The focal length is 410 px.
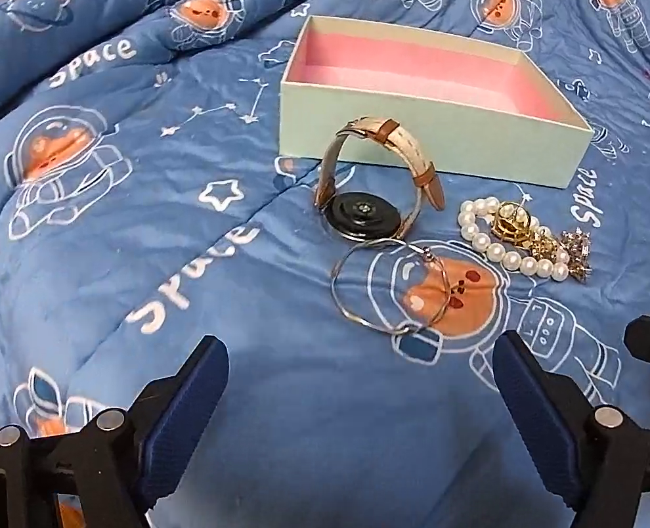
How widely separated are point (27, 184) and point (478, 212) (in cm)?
26.3

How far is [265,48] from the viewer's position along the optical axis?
339 mm

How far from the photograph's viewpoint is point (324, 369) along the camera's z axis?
14.5 centimetres

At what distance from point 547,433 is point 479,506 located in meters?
0.056

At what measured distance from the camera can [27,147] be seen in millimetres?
191

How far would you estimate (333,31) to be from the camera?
0.997ft

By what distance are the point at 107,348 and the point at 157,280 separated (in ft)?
0.122

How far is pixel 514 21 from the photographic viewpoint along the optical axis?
14.55 inches

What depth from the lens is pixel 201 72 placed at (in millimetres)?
293

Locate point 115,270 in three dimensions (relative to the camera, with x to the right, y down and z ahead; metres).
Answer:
(-0.092, 0.004, 0.160)

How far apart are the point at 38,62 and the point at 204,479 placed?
0.293 metres

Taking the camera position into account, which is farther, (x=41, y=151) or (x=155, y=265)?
(x=41, y=151)

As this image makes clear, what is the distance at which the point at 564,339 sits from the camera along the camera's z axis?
0.160 meters

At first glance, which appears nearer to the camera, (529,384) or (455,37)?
(529,384)

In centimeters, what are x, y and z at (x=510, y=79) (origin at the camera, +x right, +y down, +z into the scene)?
(17.1, -17.0, 31.7)

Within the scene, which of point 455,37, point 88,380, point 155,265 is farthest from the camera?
point 455,37

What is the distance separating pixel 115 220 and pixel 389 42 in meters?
0.266

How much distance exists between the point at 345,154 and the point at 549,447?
0.198 m

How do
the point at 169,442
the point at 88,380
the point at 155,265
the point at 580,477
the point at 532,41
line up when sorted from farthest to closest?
the point at 532,41
the point at 155,265
the point at 88,380
the point at 169,442
the point at 580,477

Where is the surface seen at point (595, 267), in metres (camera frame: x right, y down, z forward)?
(0.155, 0.005, 0.194)

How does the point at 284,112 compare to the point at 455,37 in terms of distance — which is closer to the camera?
the point at 284,112

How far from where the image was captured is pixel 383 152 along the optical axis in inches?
9.09

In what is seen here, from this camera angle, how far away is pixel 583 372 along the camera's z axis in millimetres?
146
